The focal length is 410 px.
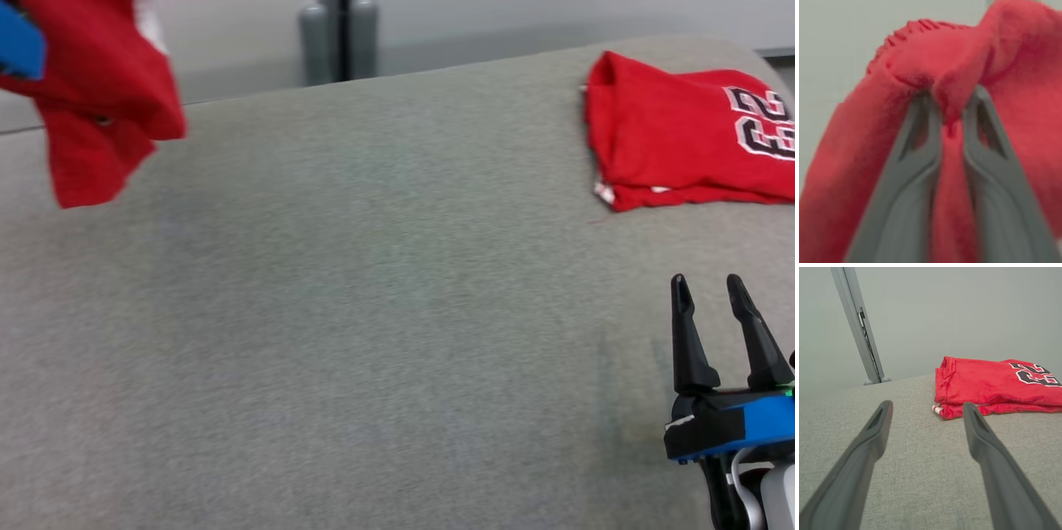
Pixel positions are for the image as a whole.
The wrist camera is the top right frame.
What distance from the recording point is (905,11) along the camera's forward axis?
47.5 cm

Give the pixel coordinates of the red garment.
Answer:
(1061, 116)

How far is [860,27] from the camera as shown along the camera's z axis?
1.536 ft

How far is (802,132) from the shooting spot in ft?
1.56

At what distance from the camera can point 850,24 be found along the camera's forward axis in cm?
46.6

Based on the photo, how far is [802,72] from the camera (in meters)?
0.47

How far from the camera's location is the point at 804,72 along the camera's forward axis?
0.47 m

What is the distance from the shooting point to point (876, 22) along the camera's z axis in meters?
0.47
